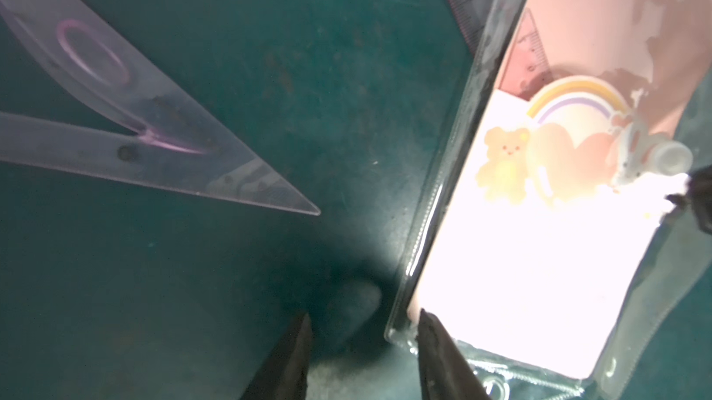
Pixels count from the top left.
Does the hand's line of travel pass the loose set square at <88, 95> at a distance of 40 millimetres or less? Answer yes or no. No.
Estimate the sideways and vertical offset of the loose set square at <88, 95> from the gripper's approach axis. It's 78 millimetres left and 68 millimetres up.
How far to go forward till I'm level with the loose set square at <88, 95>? Estimated 19 millimetres.
